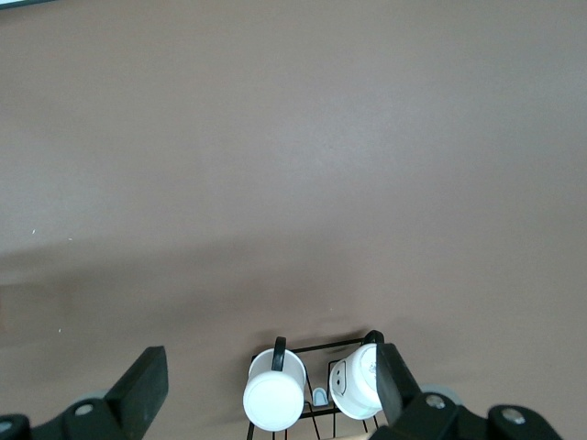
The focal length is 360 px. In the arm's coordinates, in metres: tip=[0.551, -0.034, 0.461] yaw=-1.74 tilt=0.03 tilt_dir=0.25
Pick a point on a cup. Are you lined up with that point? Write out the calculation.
Cup: pixel (273, 391)
Going straight down, the gripper lands at: (290, 232)
Offset right in the image ≈ -0.025 m
Offset up in the image ≈ -0.215 m
Image right, in the arm's axes = (cos(yaw), sin(yaw)) = (cos(-1.74), sin(-1.74)) = (-0.168, -0.986)
Image up, in the arm's axes = (-sin(yaw), cos(yaw)) = (0.986, -0.168)
Move = offset right × image right + offset up × image up = -0.025 × (-0.168, -0.986) + (-0.215) × (0.986, -0.168) = (-0.208, 0.061) m
Target = tip + move = (0.551, -0.034) + (-0.208, 0.061) = (0.343, 0.027) m
Length of the move = √((-0.208)² + 0.061²) = 0.217 m
Lined up (within 0.02 m)? 0.217 ≥ 0.02, so no
